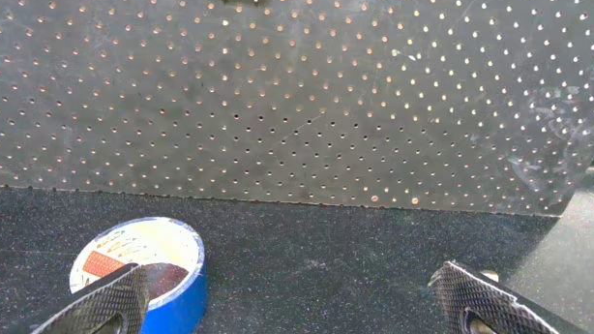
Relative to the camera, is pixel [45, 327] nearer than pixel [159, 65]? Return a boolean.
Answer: True
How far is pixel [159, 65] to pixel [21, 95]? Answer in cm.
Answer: 15.1
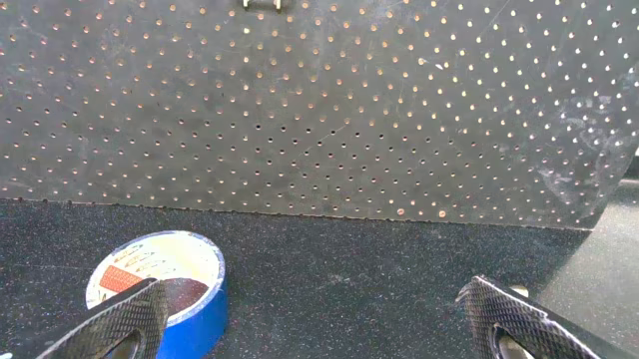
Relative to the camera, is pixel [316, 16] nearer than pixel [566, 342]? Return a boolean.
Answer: False
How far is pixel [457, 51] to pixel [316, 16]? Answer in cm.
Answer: 13.0
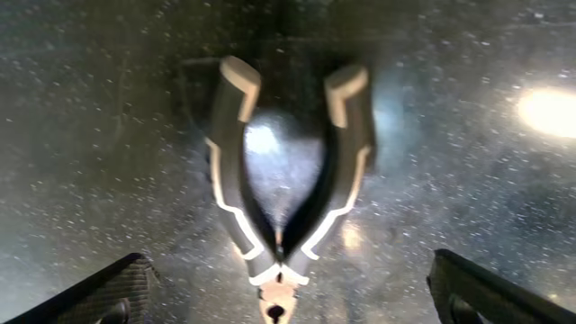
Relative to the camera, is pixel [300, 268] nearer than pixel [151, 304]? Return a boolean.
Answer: True
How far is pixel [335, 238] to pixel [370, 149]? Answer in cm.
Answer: 4.9
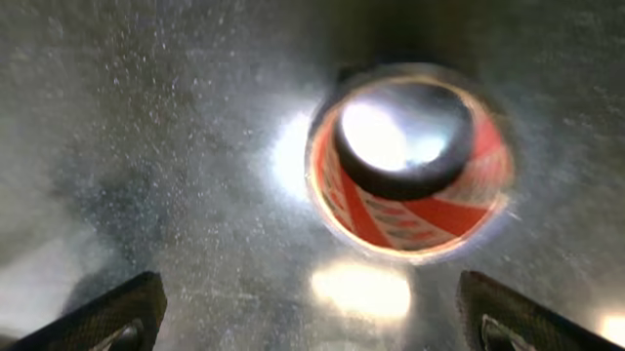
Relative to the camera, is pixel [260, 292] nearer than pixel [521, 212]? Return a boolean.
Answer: False
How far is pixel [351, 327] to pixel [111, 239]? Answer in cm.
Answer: 21.9
